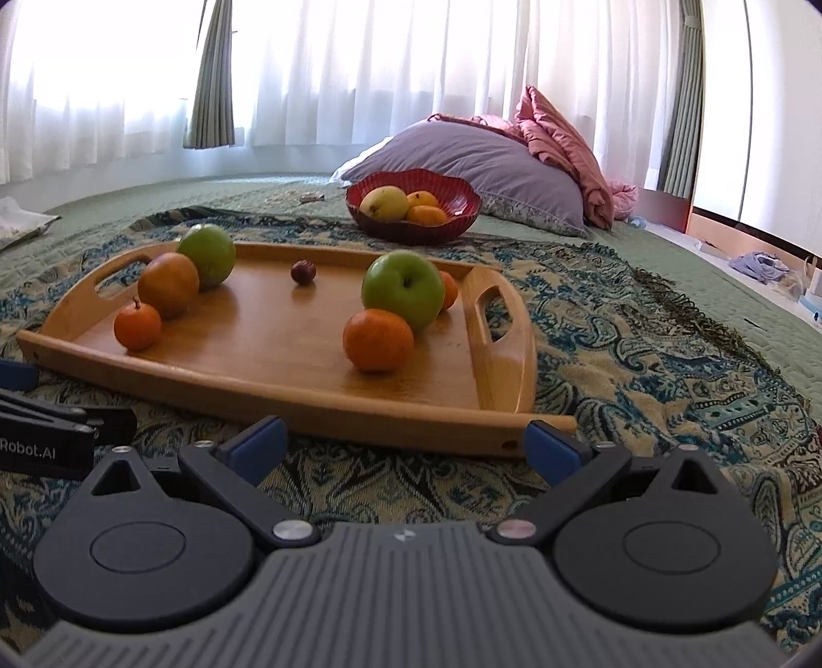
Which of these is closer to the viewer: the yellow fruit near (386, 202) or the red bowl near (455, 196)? the yellow fruit
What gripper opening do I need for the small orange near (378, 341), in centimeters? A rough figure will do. about 4 cm
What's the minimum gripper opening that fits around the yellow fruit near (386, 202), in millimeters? about 71 mm
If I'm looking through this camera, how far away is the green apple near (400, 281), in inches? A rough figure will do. about 10 in
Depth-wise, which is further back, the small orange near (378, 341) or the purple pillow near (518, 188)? the purple pillow
